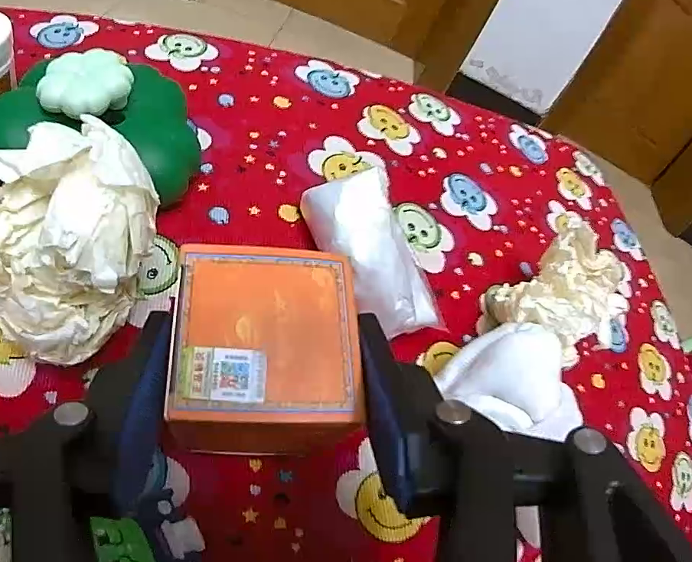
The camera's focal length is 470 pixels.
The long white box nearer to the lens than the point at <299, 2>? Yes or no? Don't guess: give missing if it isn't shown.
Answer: missing
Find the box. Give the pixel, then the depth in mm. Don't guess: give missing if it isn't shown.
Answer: <266, 340>, 105 mm
